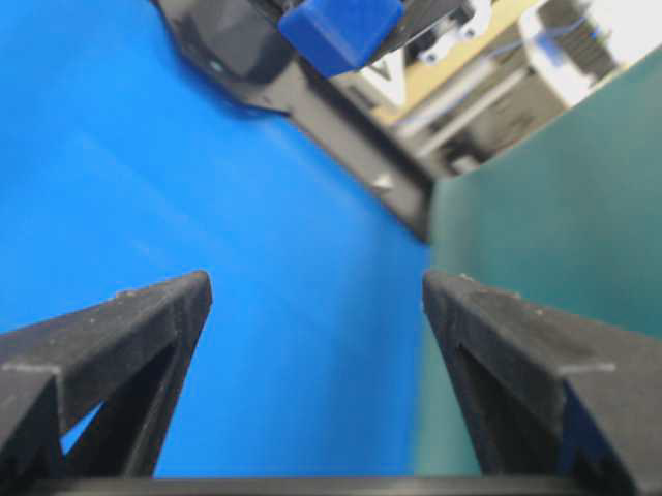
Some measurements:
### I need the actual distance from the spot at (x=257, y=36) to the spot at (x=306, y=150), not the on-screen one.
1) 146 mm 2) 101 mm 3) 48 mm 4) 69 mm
1

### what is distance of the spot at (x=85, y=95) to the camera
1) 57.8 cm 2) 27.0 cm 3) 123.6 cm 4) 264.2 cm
1

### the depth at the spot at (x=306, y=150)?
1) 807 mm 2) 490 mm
1

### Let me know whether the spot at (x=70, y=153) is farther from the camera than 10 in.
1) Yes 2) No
1

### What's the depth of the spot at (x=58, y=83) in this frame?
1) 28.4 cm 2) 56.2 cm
2

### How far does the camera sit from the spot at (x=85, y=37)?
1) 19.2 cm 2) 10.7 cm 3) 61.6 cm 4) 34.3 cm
3

